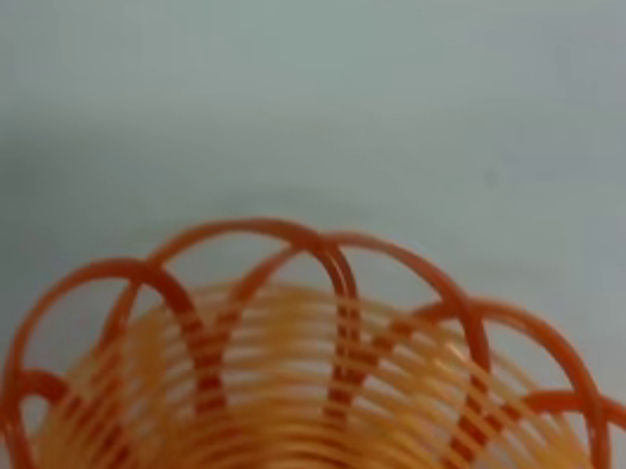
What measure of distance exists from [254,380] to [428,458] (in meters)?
0.035

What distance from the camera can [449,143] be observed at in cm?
33.9

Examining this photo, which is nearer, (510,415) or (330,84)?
(510,415)

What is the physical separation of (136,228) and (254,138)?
38 mm

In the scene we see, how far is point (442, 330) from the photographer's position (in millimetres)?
269

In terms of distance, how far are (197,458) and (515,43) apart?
14.9cm

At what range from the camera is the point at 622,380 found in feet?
1.018

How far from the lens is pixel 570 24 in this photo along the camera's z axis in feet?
1.206

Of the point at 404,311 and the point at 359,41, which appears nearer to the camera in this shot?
the point at 404,311

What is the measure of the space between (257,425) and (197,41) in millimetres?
111

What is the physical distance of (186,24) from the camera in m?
0.346

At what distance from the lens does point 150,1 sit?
13.73 inches

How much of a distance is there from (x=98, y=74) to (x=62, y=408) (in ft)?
0.366

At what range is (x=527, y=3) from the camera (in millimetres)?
370

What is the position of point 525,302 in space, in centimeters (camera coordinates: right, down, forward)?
(4.5, 1.4, 31.7)

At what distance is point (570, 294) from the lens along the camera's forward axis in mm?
320

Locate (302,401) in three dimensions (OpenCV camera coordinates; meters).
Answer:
(-0.002, 0.031, 0.273)

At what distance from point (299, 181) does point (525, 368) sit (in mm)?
76

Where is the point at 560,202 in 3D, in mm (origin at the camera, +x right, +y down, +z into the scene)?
(56, -7, 334)

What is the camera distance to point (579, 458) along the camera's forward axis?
0.259m
